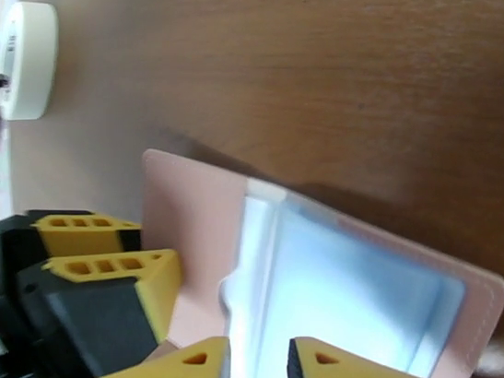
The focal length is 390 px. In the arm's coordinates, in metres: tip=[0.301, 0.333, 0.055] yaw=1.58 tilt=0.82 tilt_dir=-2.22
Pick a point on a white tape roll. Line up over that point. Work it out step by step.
White tape roll: pixel (28, 58)
Where the gripper would land: (355, 295)
Offset right in the image ≈ -0.282 m
Offset up in the image ≈ 0.122 m
Image right, in the arm's axes = (cos(yaw), sin(yaw)) = (cos(1.58), sin(1.58)) = (-0.009, 1.000)
Image up, in the arm's axes = (-sin(yaw), cos(yaw)) = (-1.000, -0.009)
Move = offset right × image right + offset up × image up = -0.282 × (-0.009, 1.000) + 0.122 × (-1.000, -0.009) = (-0.119, -0.283) m
New position = tip + move = (0.301, 0.333) + (-0.119, -0.283) = (0.182, 0.050) m
Length of the move = √((-0.119)² + (-0.283)²) = 0.307 m
Lined up to begin with (within 0.02 m)? 0.307 ≥ 0.02, so no
